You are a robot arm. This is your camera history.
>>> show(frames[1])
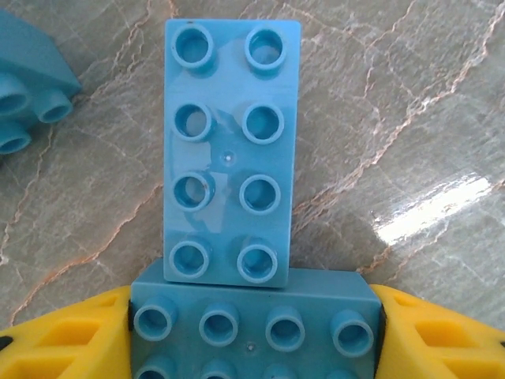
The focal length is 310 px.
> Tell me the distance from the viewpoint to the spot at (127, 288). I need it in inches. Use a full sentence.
Looking through the camera, the spot at (127, 288) is about 3.4 inches away.
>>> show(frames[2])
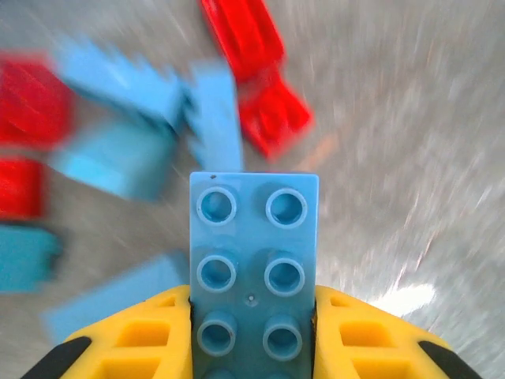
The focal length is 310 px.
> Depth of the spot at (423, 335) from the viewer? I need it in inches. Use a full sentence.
The range from the camera to the spot at (423, 335) is 2.5 inches.
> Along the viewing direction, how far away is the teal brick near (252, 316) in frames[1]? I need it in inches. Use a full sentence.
The picture puts the teal brick near (252, 316) in frames[1] at a depth of 3.0 inches.
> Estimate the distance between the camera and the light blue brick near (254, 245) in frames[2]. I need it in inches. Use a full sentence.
The camera sees the light blue brick near (254, 245) in frames[2] at a depth of 3.1 inches.
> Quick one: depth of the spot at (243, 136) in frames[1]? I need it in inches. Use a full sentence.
The spot at (243, 136) in frames[1] sits 2.8 inches from the camera.
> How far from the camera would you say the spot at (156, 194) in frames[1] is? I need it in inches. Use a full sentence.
The distance between the camera and the spot at (156, 194) in frames[1] comes out to 3.8 inches.
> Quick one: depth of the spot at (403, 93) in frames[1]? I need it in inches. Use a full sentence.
The distance between the lens and the spot at (403, 93) in frames[1] is 3.5 inches.
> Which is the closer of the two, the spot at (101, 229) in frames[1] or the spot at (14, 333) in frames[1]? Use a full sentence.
The spot at (101, 229) in frames[1] and the spot at (14, 333) in frames[1] differ in depth, and the closer of them is the spot at (14, 333) in frames[1].
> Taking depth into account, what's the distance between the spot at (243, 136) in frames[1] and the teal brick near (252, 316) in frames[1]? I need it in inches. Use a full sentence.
The actual distance between the spot at (243, 136) in frames[1] and the teal brick near (252, 316) in frames[1] is close to 1.7 inches.
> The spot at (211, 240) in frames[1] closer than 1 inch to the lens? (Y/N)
N.
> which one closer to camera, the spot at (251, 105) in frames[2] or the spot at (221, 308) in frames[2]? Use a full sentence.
When the spot at (251, 105) in frames[2] and the spot at (221, 308) in frames[2] are compared by distance to the camera, the closer is the spot at (221, 308) in frames[2].
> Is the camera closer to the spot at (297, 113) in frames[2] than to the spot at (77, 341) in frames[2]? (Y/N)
N.
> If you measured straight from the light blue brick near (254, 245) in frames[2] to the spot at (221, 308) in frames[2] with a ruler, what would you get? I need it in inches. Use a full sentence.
The distance from the light blue brick near (254, 245) in frames[2] to the spot at (221, 308) in frames[2] is 0.7 inches.
